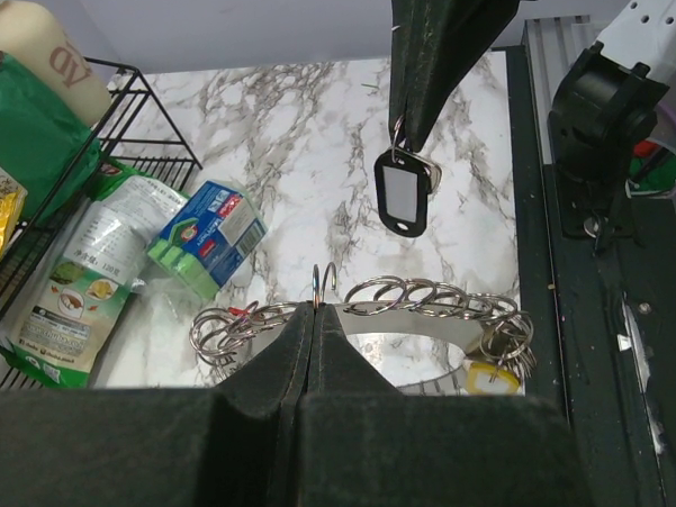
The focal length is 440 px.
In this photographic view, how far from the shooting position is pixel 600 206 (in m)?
0.488

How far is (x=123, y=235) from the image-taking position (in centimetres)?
47.7

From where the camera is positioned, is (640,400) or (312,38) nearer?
(640,400)

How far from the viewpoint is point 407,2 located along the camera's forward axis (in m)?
0.142

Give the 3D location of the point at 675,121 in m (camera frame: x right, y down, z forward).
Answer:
(0.415, -0.162, 0.539)

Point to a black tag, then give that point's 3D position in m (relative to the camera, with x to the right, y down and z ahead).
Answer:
[400, 192], at (0.026, -0.025, 0.181)

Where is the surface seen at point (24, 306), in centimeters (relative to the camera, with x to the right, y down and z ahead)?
(-32.0, 5.4, 44.2)

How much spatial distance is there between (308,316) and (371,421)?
0.098 meters

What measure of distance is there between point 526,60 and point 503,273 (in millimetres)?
374

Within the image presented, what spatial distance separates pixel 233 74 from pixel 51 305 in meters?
0.498

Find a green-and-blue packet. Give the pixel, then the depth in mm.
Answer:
(210, 236), 482 mm

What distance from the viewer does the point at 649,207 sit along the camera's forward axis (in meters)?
0.484

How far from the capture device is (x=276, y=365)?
0.297ft

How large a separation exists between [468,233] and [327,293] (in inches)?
6.98

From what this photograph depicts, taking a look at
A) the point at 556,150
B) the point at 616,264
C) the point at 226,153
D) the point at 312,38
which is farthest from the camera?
the point at 312,38

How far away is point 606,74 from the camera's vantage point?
40.6 cm

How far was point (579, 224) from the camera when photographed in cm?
48.4

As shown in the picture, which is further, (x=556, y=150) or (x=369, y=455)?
(x=556, y=150)

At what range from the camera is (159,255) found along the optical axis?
1.583 ft
